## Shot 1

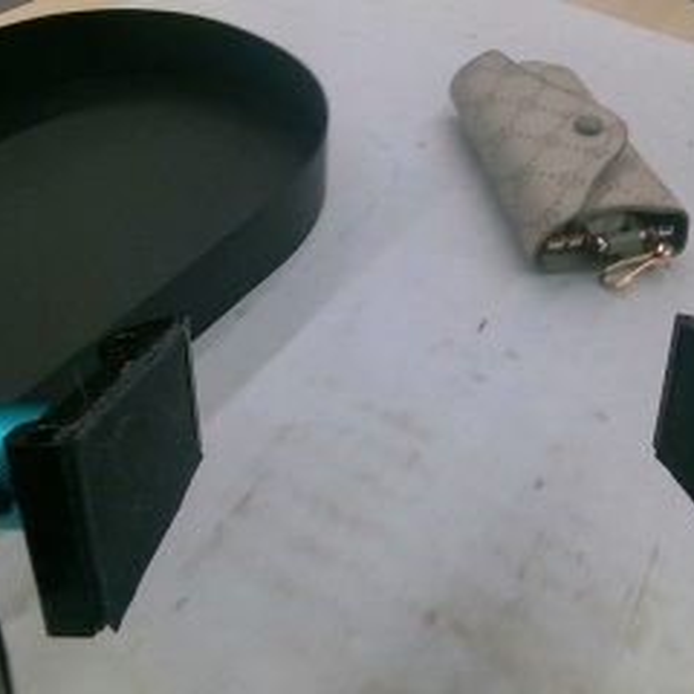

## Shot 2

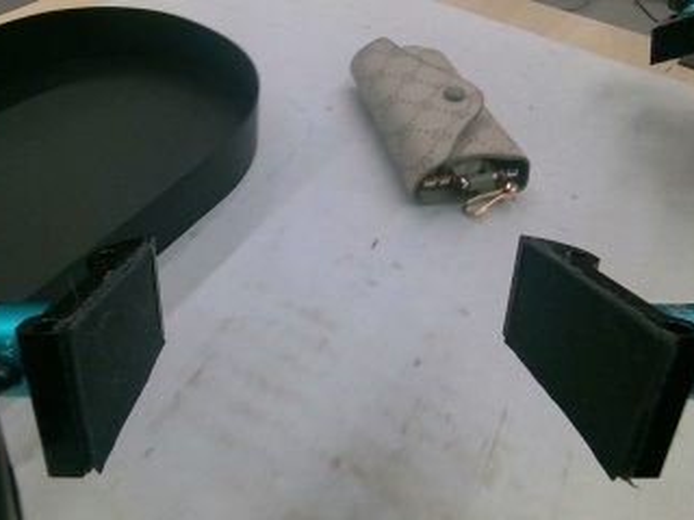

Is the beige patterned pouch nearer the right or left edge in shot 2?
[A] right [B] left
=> A
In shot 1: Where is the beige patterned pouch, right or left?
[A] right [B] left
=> A
